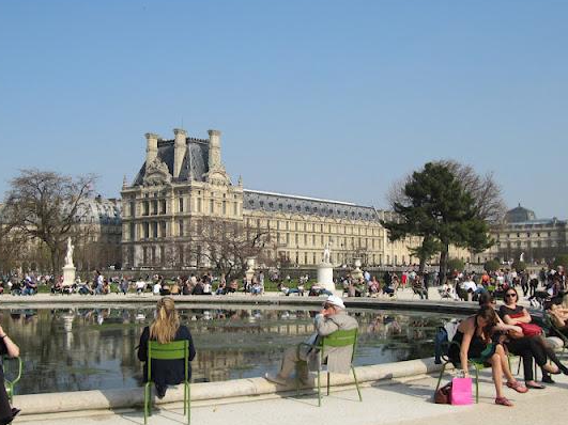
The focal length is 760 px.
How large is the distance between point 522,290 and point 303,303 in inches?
474

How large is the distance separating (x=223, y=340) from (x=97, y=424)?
8787 mm

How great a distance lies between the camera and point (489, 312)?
25.9ft

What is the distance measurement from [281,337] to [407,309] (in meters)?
10.5

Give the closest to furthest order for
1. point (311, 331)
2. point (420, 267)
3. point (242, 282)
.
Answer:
point (311, 331) → point (242, 282) → point (420, 267)

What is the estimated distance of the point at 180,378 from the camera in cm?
695

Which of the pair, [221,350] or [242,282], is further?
[242,282]

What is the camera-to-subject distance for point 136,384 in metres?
9.78

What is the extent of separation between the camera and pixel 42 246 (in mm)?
56305

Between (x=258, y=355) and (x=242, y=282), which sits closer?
(x=258, y=355)

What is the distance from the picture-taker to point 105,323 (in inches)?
795

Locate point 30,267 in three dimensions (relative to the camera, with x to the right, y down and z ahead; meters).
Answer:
(-26.32, 5.72, 78.37)

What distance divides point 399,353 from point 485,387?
4.89 meters

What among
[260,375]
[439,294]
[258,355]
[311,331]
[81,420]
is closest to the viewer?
[81,420]

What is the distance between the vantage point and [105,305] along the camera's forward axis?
2884 cm

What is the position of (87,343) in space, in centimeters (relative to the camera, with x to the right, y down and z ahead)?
(-391, 260, 1499)

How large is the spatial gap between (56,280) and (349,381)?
37270 mm

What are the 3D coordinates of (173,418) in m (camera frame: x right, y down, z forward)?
(-1.02, 1.91, 6.99)

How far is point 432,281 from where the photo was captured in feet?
164

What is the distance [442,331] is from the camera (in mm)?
8762

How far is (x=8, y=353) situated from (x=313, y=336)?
3083 mm

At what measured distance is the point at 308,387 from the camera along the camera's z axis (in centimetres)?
818

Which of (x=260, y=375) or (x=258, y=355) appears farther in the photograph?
(x=258, y=355)
